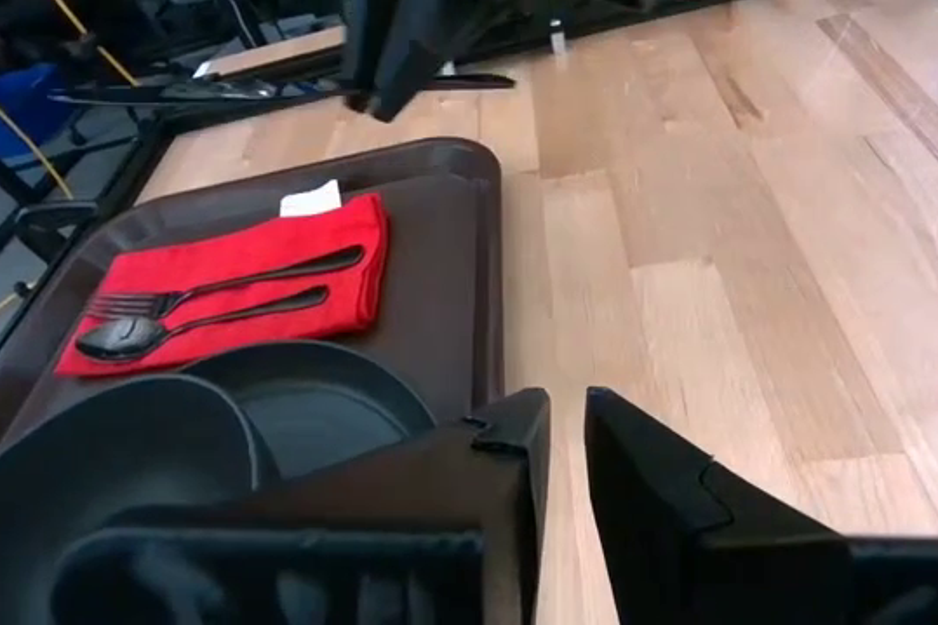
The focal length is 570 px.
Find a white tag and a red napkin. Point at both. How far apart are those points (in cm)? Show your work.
White tag: at (308, 204), depth ≈ 41.4 cm
Red napkin: at (286, 241), depth ≈ 40.2 cm
Difference across the image ≈ 3.1 cm
Depth difference = 41.4 - 40.2 = 1.2 cm
Straight-line distance = √(difference across the image² + depth difference²) = √(3.1² + 1.2²) = 3.3 cm
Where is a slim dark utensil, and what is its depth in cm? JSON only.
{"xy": [127, 338], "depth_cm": 37.3}
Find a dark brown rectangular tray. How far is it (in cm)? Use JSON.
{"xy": [435, 338], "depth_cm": 33.1}
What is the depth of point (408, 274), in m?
0.372
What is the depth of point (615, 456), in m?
0.083
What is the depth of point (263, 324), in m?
0.362
